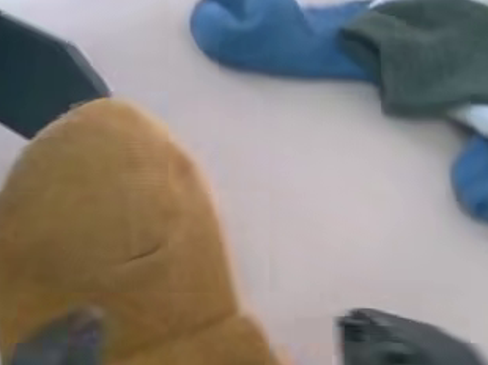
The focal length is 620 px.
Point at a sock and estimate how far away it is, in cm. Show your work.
Position in the image: (251, 24)
Edges: (192, 15), (340, 26)
Apparent span = √((340 - 192)² + (26 - 15)²) = 148 px
Physical span ≈ 8.4 cm
Depth = focal length · physical span / apparent span = 620 · 8.4 / 148 = 35.2 cm
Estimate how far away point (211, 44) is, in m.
0.343
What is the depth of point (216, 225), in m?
0.147
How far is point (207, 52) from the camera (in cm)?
34.7
